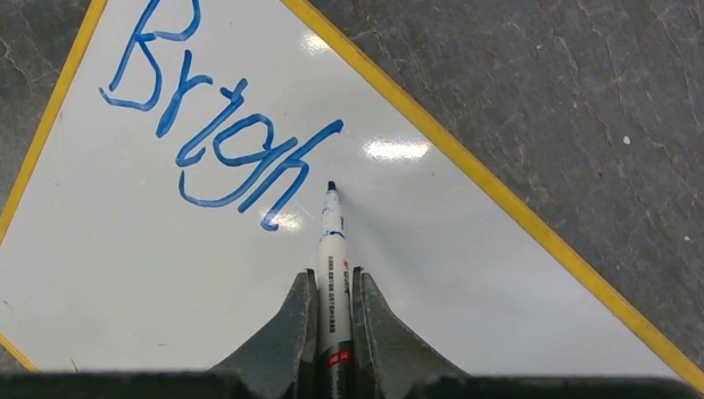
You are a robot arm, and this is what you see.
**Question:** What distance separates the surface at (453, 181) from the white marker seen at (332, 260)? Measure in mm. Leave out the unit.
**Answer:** 59

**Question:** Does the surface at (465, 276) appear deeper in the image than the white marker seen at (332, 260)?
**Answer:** Yes

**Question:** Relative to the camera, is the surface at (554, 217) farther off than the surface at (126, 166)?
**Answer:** Yes

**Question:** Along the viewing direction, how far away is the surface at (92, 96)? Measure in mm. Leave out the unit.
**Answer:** 219

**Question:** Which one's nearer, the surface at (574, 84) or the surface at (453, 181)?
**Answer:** surface at (453, 181)

